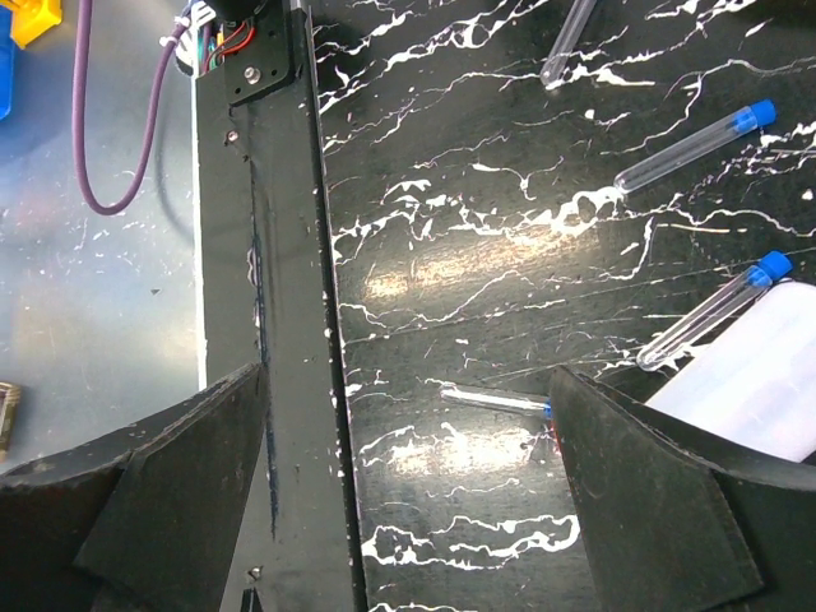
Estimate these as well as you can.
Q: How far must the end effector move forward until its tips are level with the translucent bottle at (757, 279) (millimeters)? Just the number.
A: 93
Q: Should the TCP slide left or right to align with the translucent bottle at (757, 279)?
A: right
